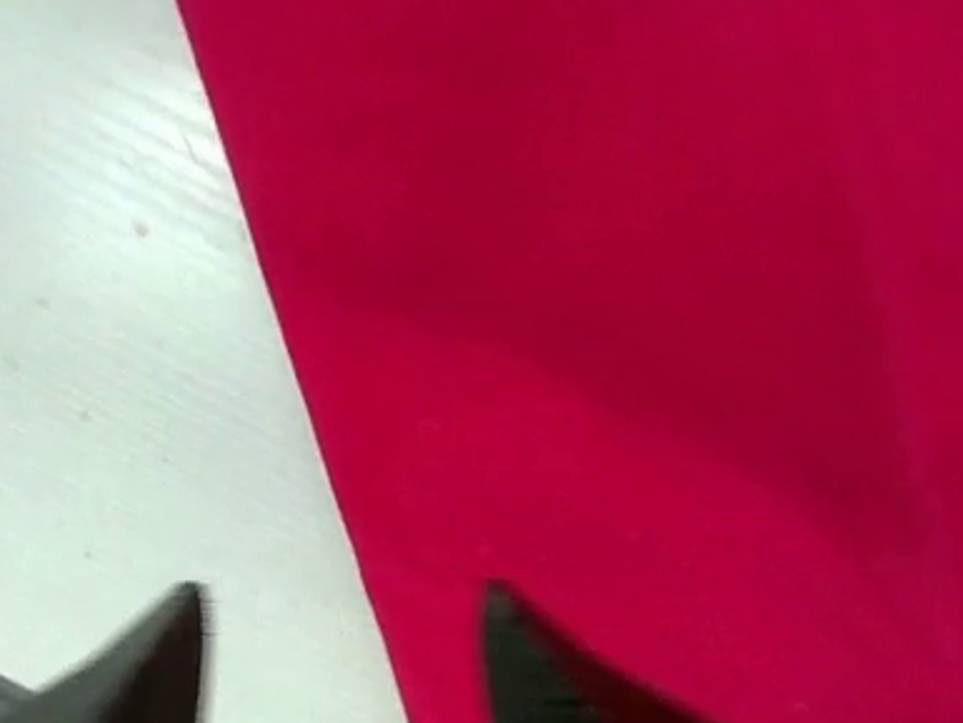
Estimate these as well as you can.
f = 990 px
(1) For alignment with the t-shirt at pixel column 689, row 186, would you move the gripper left or right?
(a) left (b) right
Solution: (b) right
(2) What depth would a depth sensor at the camera report for the t-shirt?
(a) 19.5 cm (b) 37.8 cm
Solution: (a) 19.5 cm
